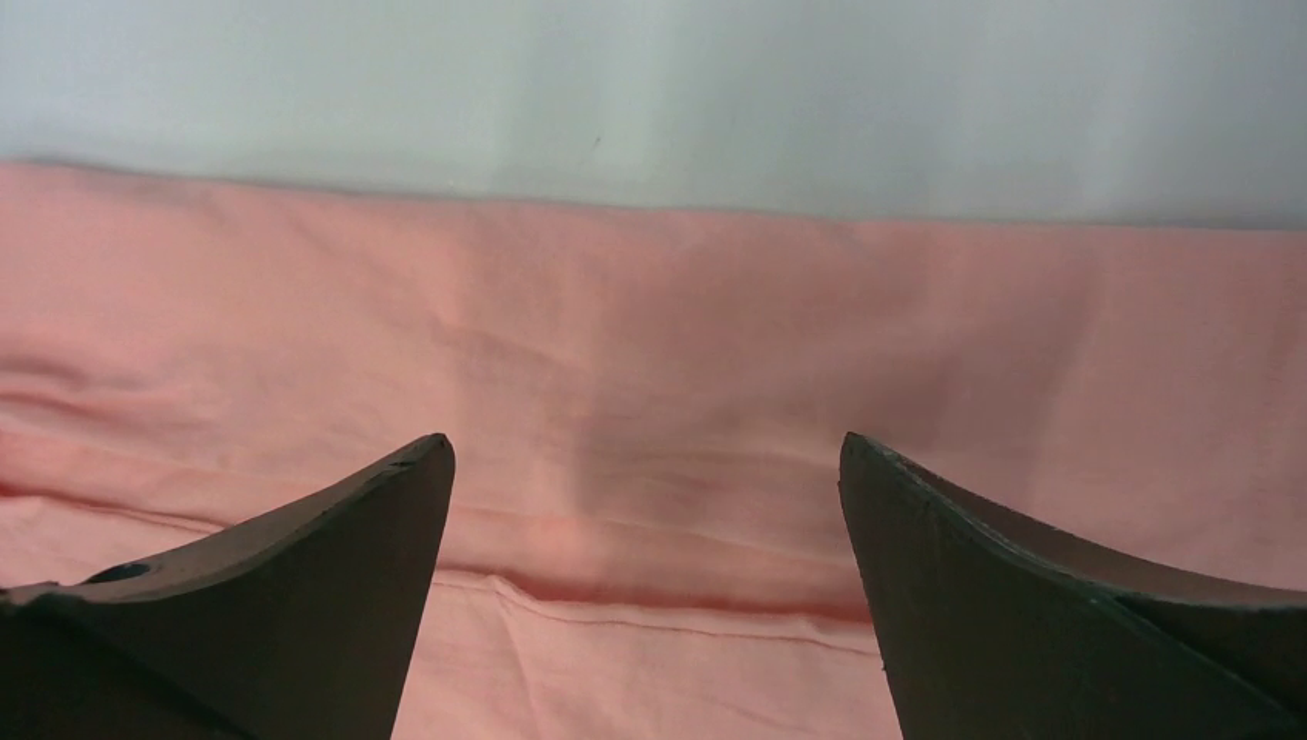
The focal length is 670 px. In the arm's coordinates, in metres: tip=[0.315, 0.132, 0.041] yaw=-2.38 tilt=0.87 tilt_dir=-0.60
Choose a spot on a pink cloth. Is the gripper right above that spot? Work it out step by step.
Pink cloth: pixel (646, 358)
Where the gripper would land: (674, 431)
Error right in the picture ~ -0.008 m
Error up in the picture ~ 0.020 m
Picture right, in the arm's axes = (cos(yaw), sin(yaw)) = (cos(-2.38), sin(-2.38)) = (-0.724, -0.690)
Picture up, in the arm's axes = (-sin(yaw), cos(yaw)) = (0.690, -0.724)
Move = error right * picture right + error up * picture up = -0.008 * (-0.724, -0.690) + 0.020 * (0.690, -0.724) = (0.020, -0.009) m
Goal = tip + move = (0.315, 0.132) + (0.020, -0.009) = (0.335, 0.123) m
Distance to move = sqrt(0.020**2 + (-0.009)**2) = 0.022 m
Lined up (within 0.02 m)? 0.022 >= 0.02, so no
